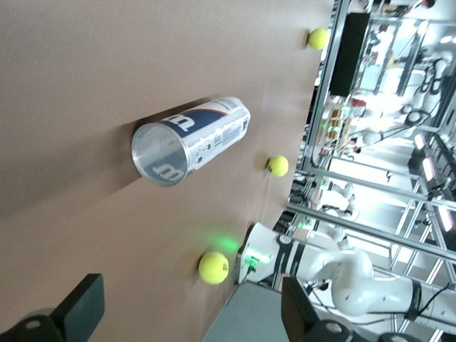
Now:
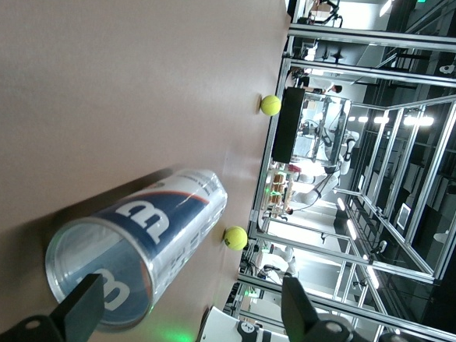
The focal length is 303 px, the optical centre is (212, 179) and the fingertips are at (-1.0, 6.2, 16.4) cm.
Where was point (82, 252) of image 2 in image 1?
[150, 148]
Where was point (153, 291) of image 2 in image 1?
[187, 168]
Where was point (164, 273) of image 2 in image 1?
[195, 157]
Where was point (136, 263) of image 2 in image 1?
[181, 156]
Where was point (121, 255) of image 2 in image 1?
[173, 152]
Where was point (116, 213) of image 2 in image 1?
[170, 121]
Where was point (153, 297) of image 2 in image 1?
[187, 170]
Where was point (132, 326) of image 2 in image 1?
[173, 184]
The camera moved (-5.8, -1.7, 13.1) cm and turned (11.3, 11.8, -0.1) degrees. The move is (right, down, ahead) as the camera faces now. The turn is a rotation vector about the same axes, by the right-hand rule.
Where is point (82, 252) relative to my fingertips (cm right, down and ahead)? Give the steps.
In image 1: (150, 148)
Lens distortion: small
Corrected for the turn = (150, 148) rotated by (-11.3, -11.8, 0.1) degrees = (81, 208)
Disparity in y = 208 − 252 = -44 px
Pixels from centre = 208 − 179 = 29 px
Depth = (focal length × move down − pixels from centre × move ahead) / disparity = (303 × (-1.7) − 29 × 13.1) / (-44) = (-515.1 − 379.9) / (-44) = -895 / (-44) = 20.3 cm
Right of the camera = (x − centre x) × depth / focal length = (82 − 212) × 20.3 / 303 = -8.7 cm
Down from the camera = (y − centre y) × depth / focal length = (252 − 179) × 20.3 / 303 = 4.9 cm
Offset = (right, down, depth) − fingertips = (-8.7, 4.9, 20.3) − (-1.0, 6.2, 16.4) = (-7.7, -1.3, 3.9) cm
If I closed now, would that point be between the fingertips? no
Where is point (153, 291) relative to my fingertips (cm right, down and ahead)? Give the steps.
In image 1: (187, 168)
Lens distortion: small
Corrected for the turn = (187, 168) rotated by (-11.3, -11.8, 0.1) degrees = (121, 229)
Disparity in y = 229 − 291 = -62 px
Pixels from centre = 229 − 179 = 50 px
Depth = (focal length × move down − pixels from centre × move ahead) / disparity = (303 × (-1.7) − 50 × 13.1) / (-62) = (-515.1 − 655) / (-62) = -1170.1 / (-62) = 18.9 cm
Right of the camera = (x − centre x) × depth / focal length = (153 − 212) × 18.9 / 303 = -3.7 cm
Down from the camera = (y − centre y) × depth / focal length = (291 − 179) × 18.9 / 303 = 7.0 cm
Offset = (right, down, depth) − fingertips = (-3.7, 7.0, 18.9) − (-1.0, 6.2, 16.4) = (-2.7, 0.8, 2.5) cm
If I closed now, would that point be between the fingertips? no
